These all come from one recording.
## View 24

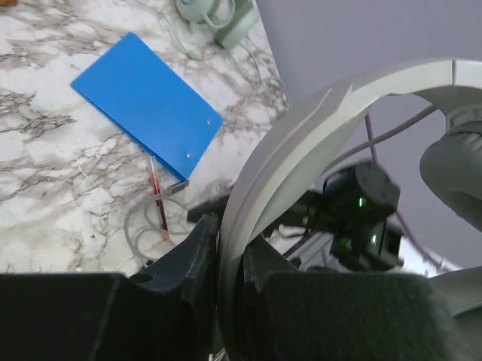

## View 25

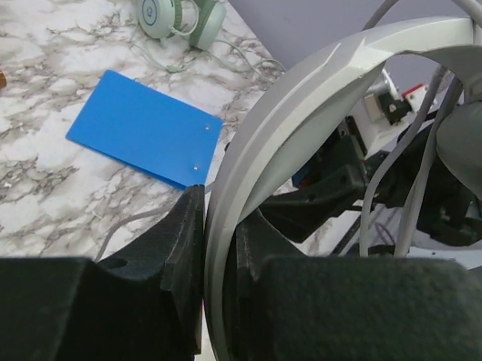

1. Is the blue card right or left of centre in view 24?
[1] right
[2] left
2
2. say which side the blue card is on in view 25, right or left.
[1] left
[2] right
1
